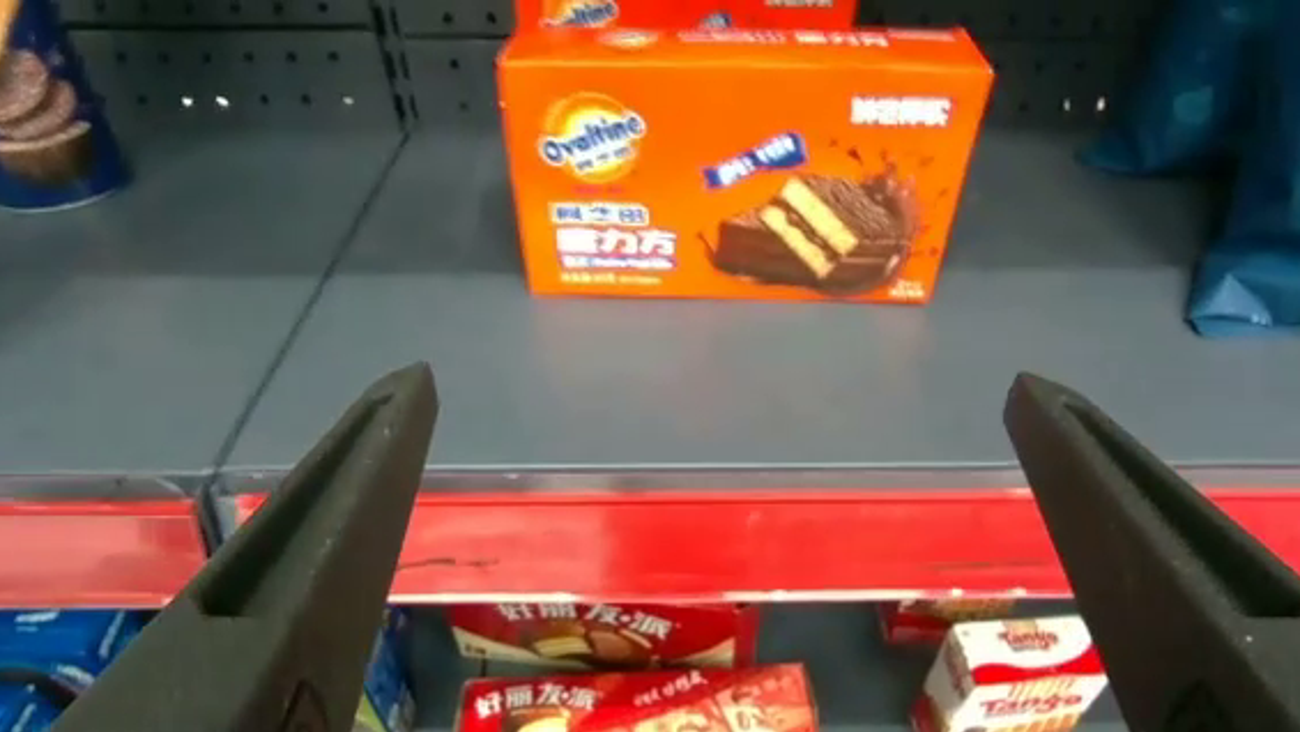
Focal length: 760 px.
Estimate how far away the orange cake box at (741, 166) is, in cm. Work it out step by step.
Real size ≈ 17.7 cm
Opposite edges: (511, 166), (965, 166)
Apparent size = 965 - 511 = 454 px
Distance = focal length * real size / apparent size = 760 * 17.7 / 454 = 29.6 cm
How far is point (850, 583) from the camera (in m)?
0.27
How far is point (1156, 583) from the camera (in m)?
0.09
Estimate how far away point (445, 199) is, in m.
0.40
